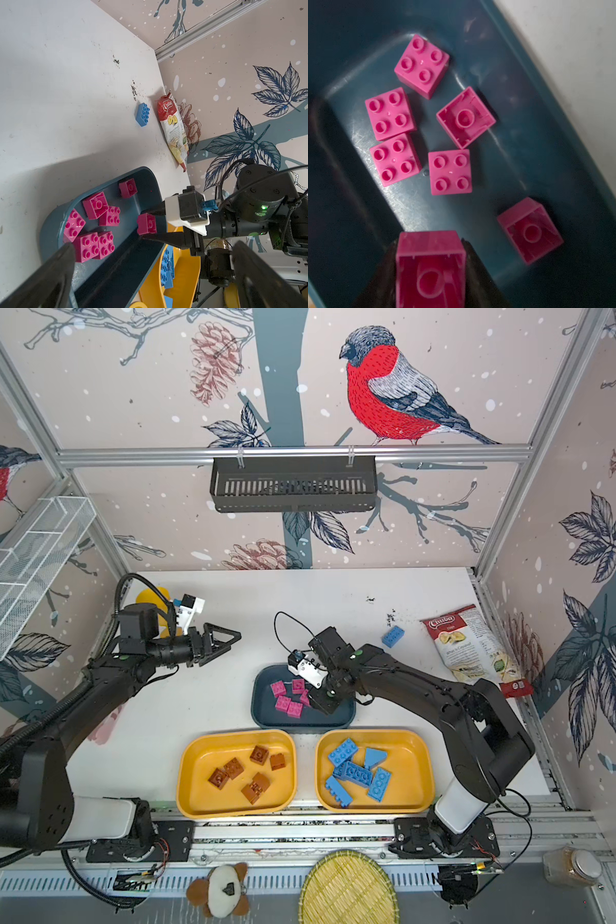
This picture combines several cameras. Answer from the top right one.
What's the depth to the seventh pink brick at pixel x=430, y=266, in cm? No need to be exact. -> around 8 cm
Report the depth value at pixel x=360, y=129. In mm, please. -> around 142 mm
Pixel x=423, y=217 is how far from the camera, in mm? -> around 154 mm
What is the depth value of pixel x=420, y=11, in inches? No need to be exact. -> around 5 in
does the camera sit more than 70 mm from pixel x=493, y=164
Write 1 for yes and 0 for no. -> 1
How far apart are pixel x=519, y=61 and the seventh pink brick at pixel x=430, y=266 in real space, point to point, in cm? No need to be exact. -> around 10 cm
